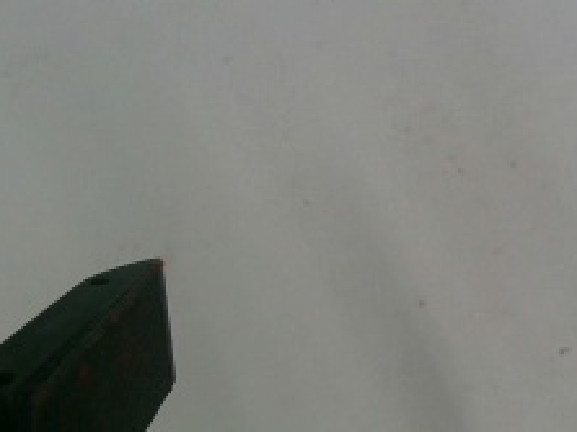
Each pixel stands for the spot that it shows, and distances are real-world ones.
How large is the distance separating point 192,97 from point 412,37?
0.296 ft

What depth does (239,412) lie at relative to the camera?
214 millimetres

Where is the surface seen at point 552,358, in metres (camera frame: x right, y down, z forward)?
(0.100, 0.054, 0.199)

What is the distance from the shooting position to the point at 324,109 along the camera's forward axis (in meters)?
0.224

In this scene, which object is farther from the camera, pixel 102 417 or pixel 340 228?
pixel 340 228

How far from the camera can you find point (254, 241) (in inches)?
8.72

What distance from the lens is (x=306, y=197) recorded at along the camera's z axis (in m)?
0.221

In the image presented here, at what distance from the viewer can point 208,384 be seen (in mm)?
217

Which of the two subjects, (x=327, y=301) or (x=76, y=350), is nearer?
(x=76, y=350)

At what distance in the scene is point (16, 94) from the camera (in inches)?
9.56

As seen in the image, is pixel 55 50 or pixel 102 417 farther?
pixel 55 50

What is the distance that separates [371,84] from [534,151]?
0.069 m

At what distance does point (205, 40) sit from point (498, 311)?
157mm

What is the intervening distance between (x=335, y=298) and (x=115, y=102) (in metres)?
0.117

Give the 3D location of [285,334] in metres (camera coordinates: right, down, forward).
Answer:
(-0.001, 0.046, 0.215)

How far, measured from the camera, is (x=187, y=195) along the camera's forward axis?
228 millimetres

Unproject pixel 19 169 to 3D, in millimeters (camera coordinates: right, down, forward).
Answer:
(-104, -18, 239)

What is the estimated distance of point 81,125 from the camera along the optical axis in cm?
23.7

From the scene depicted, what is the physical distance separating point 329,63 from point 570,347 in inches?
5.71

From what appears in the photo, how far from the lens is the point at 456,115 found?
8.53 inches

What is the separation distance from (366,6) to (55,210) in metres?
0.147
